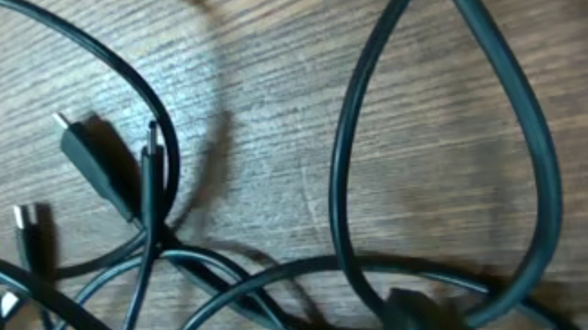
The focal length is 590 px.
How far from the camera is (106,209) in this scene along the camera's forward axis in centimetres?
18.1

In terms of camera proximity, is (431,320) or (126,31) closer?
(431,320)

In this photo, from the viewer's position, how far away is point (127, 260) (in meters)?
0.174

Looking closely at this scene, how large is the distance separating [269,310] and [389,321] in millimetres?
58

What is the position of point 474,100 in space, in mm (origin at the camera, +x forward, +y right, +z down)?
(130, 37, -14)

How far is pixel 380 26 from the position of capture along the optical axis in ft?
0.416

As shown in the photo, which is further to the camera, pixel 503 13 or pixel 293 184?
pixel 293 184

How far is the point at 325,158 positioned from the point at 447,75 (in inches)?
1.35

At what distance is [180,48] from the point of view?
0.529 ft

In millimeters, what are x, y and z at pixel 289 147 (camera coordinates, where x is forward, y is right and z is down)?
(150, -2, -5)

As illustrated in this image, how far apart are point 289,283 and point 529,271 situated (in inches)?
2.26

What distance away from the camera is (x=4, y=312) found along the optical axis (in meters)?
0.205

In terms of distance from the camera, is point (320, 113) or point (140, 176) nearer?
point (320, 113)

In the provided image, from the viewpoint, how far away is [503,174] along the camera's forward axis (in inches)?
5.10

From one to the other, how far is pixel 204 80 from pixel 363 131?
0.153ft

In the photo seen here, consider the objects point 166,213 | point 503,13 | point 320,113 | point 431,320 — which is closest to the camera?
point 431,320

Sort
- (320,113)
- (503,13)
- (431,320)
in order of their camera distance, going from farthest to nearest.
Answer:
(320,113) → (503,13) → (431,320)

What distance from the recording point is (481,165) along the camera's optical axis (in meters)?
0.131

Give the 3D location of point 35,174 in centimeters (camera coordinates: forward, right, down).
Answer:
(19.4, -8.9, 0.4)

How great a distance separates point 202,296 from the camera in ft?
0.550

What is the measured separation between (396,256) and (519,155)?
35 mm

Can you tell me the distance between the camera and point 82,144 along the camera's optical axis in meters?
0.172
